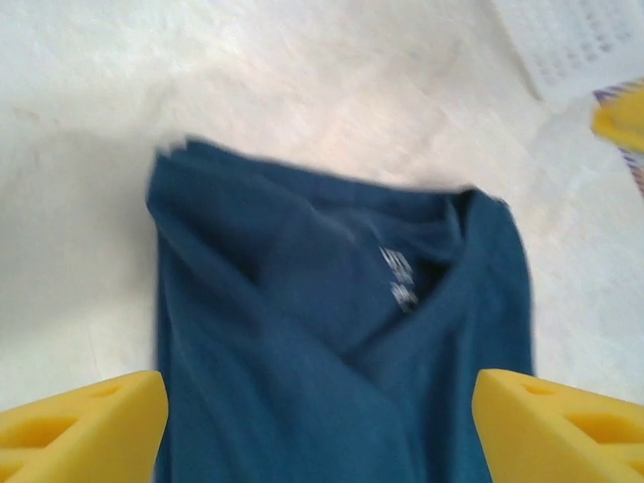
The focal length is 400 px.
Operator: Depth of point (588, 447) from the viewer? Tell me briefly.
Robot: Roughly 5.9 cm from the viewpoint.
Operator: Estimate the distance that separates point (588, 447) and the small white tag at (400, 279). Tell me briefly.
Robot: About 17.0 cm, straight-line.
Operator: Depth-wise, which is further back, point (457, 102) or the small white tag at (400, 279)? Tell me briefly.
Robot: I think point (457, 102).
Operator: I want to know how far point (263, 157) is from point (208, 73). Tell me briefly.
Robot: Close to 5.5 cm.
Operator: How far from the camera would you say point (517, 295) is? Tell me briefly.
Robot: About 25.0 cm.
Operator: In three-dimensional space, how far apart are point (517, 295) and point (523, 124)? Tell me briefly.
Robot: I'd say 21.4 cm.
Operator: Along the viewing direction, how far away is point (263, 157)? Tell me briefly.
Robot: Maybe 22.4 cm.
